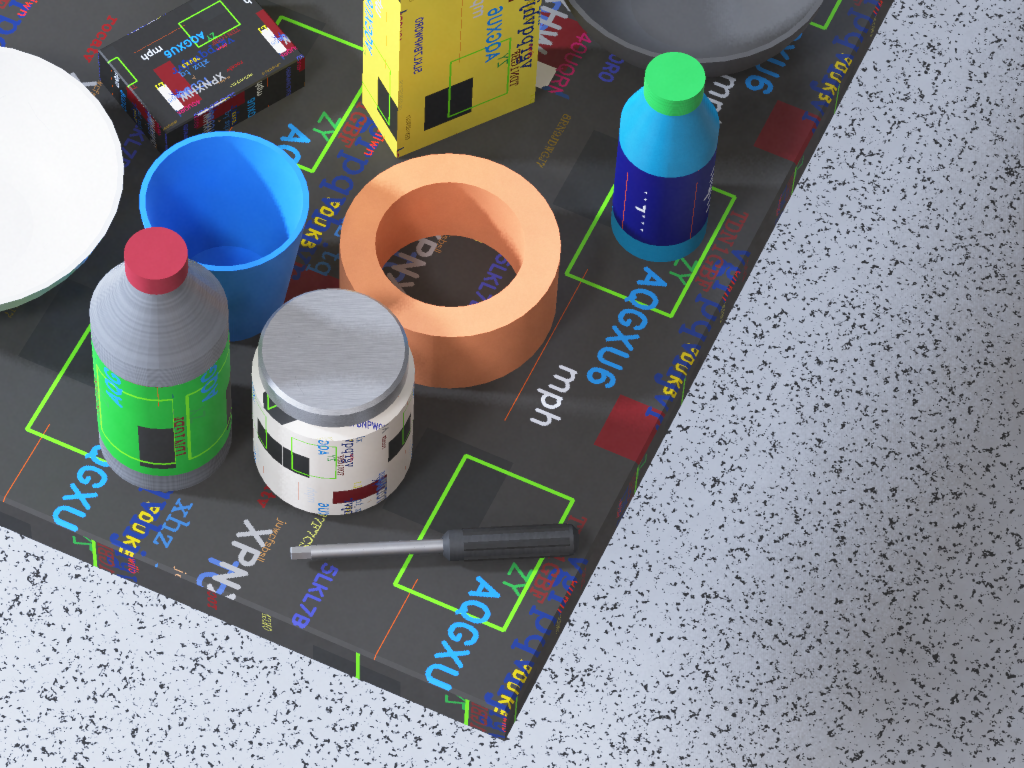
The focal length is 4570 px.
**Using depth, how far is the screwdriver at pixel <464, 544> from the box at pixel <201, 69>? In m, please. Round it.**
0.3 m.

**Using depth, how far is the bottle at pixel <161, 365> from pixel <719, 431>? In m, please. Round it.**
1.0 m.

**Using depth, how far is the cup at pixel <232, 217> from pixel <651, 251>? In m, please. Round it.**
0.2 m.

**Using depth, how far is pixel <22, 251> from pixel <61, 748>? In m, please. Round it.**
0.7 m.

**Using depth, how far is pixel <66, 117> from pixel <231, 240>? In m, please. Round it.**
0.1 m.

